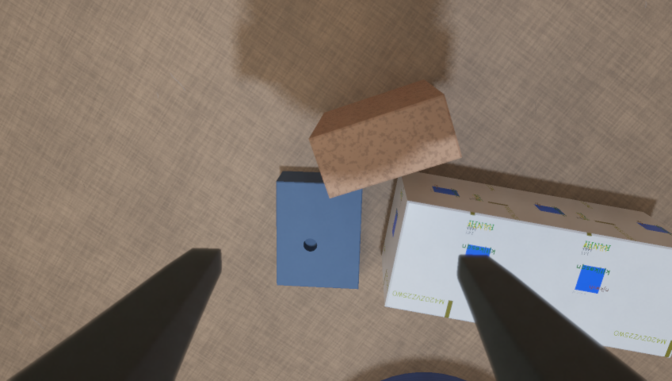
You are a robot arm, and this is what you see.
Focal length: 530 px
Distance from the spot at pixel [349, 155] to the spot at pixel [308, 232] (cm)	8.6
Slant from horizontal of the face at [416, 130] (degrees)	0
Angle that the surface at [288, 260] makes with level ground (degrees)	0
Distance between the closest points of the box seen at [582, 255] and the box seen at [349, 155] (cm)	1.7
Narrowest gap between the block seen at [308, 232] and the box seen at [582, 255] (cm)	1.3
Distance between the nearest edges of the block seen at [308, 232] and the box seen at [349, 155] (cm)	0.9
